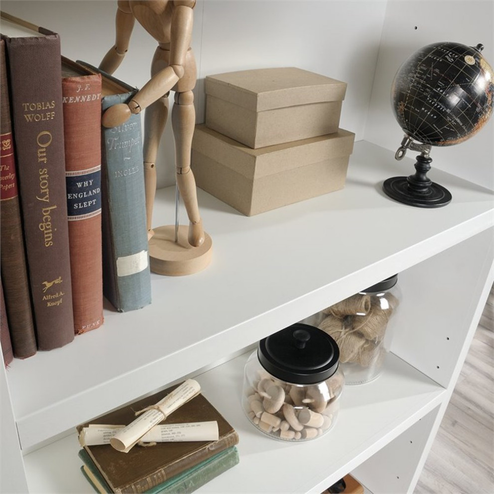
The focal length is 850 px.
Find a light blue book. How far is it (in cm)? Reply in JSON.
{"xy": [123, 204], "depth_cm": 71.2}
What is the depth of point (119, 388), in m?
0.698
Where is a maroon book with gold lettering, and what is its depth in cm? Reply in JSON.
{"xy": [84, 190], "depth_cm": 68.0}
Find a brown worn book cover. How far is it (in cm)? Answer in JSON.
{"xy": [41, 181], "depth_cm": 64.9}
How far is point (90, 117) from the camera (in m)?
0.661
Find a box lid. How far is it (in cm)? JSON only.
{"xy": [270, 153], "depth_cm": 91.1}
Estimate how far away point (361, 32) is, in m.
1.124
